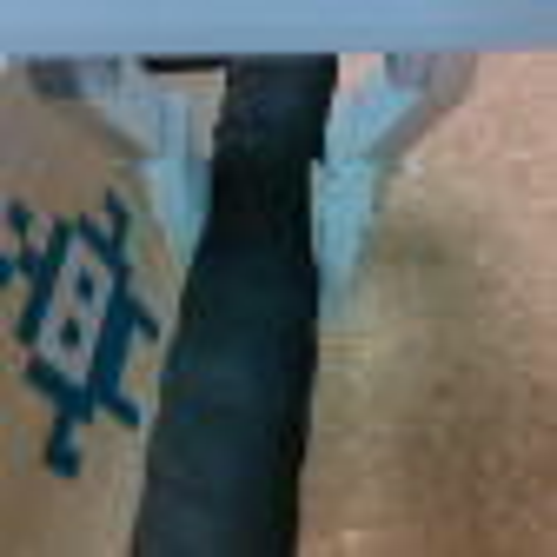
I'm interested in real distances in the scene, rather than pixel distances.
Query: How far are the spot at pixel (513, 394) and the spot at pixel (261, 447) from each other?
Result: 0.163 meters
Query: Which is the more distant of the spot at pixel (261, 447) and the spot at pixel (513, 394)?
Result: the spot at pixel (513, 394)
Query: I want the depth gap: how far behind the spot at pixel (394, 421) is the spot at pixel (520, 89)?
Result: 0.075 meters
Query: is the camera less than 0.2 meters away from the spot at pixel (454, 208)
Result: no
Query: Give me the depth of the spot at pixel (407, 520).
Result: 0.263 meters
